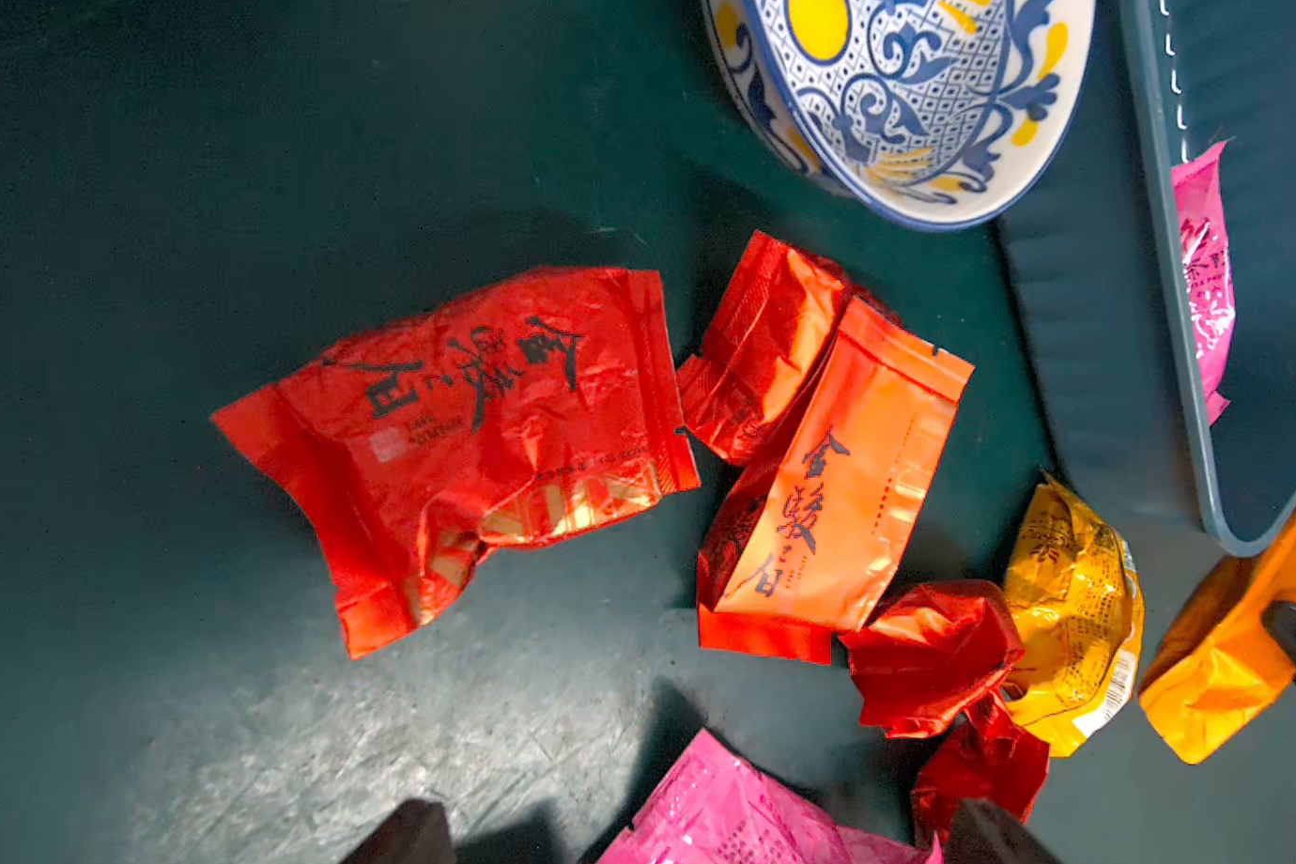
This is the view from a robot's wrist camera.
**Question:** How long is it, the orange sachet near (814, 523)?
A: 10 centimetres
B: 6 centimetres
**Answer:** A: 10 centimetres

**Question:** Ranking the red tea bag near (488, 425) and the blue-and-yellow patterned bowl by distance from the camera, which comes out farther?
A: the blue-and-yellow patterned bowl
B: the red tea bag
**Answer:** A: the blue-and-yellow patterned bowl

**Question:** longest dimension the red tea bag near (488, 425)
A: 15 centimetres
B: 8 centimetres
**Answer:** B: 8 centimetres

